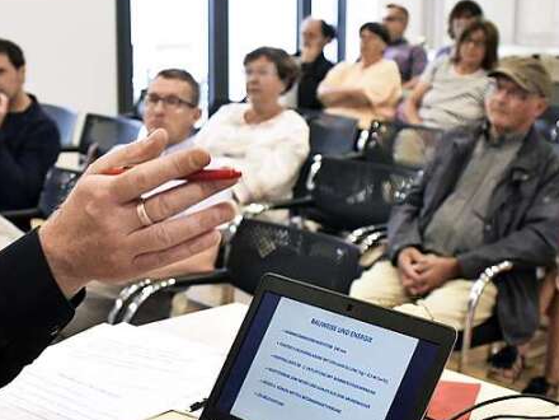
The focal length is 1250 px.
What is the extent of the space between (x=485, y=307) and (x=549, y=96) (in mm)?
810

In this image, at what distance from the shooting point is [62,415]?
1930 mm

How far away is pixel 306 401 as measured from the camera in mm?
1780

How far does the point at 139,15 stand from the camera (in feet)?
31.3

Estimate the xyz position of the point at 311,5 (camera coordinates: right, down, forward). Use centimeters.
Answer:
(28, -176, 1082)

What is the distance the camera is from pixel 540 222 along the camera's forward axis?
4.35 m

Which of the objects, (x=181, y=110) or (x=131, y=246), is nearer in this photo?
(x=131, y=246)

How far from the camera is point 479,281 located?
418 centimetres

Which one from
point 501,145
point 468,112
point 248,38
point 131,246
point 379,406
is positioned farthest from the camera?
point 248,38

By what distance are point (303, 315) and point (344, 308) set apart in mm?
79

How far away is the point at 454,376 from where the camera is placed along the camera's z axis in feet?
7.14

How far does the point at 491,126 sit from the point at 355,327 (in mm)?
2876

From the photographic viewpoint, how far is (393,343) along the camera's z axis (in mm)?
1737

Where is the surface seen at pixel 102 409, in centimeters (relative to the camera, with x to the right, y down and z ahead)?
(-28, 31, 197)

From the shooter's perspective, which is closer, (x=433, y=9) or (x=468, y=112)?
(x=468, y=112)

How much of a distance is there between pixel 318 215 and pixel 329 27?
11.6 feet

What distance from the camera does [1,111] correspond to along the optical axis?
5.30m

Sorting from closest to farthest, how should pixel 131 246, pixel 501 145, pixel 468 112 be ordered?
pixel 131 246
pixel 501 145
pixel 468 112

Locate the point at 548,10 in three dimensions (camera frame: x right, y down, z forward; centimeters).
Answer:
(249, -185, 1181)

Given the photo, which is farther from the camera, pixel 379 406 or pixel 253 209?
pixel 253 209

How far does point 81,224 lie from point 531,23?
1119 centimetres

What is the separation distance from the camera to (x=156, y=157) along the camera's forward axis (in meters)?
1.17

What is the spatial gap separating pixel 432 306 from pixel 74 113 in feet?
9.10
